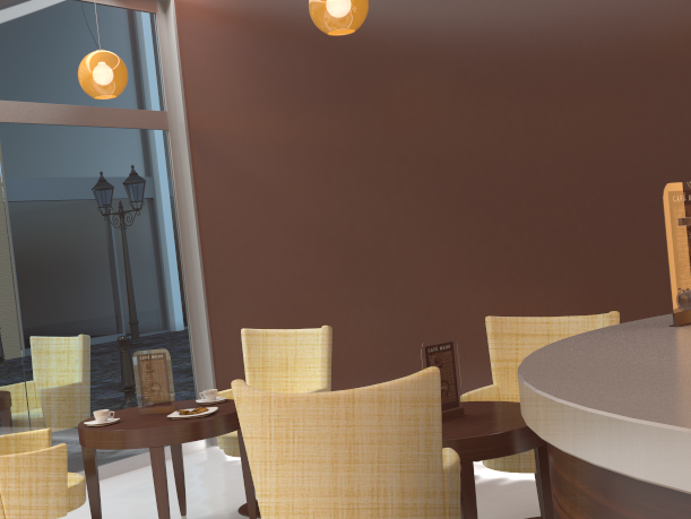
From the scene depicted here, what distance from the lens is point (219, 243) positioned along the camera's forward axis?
771 centimetres

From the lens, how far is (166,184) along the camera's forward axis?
25.3 ft

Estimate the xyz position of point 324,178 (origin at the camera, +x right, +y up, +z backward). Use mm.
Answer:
(-152, 570, -7057)

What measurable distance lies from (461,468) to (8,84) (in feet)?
14.5

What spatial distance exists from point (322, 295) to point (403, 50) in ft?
5.89

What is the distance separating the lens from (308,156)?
7.13 metres

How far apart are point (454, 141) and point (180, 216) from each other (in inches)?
97.4

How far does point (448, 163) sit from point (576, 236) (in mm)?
1020

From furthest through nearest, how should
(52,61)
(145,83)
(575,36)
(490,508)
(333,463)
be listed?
(145,83), (52,61), (575,36), (490,508), (333,463)

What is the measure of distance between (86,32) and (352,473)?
5.05 metres

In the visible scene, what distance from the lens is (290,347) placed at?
19.8 ft

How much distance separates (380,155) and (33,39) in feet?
8.19

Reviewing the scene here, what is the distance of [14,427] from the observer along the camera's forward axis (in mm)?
6456

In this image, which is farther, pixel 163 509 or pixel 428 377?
pixel 163 509

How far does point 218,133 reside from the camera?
764cm

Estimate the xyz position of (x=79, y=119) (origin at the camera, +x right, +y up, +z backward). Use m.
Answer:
(-1.88, 0.99, -7.09)

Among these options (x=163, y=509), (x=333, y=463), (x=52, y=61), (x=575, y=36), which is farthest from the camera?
(x=52, y=61)

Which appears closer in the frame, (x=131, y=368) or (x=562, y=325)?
(x=562, y=325)

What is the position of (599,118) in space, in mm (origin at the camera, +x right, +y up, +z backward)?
(1407, 781, -5614)

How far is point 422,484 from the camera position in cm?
319

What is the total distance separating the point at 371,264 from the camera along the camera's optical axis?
685cm

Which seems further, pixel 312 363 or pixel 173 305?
pixel 173 305

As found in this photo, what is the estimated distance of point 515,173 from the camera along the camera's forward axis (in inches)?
238
